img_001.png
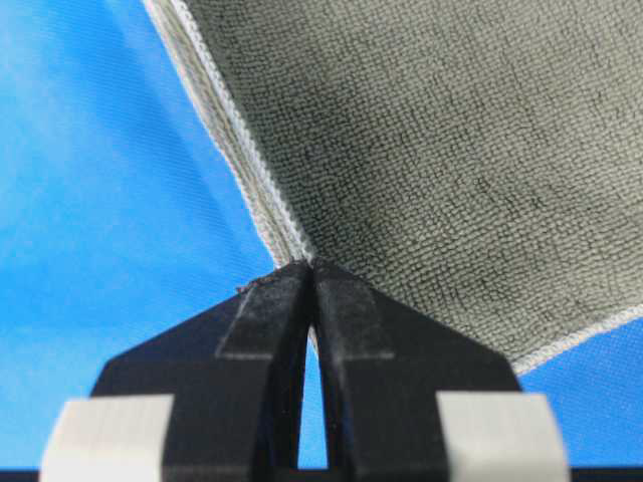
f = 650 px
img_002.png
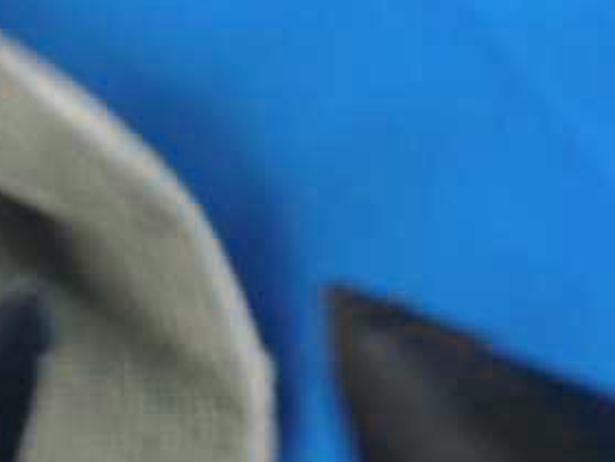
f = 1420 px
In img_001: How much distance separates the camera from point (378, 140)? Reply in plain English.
Looks like 0.200m.
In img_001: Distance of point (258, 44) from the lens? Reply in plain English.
About 0.202m.
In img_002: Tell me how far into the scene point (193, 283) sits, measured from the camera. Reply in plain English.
About 0.240m from the camera.
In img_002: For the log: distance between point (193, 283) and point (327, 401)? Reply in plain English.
Roughly 0.032m in a straight line.
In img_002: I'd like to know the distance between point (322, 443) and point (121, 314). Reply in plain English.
Close to 0.042m.
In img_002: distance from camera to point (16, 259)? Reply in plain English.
0.245m or so.
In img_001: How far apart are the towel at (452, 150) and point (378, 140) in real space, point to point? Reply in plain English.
0.023m
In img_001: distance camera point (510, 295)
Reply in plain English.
Its depth is about 0.195m.
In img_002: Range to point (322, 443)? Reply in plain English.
0.247m.
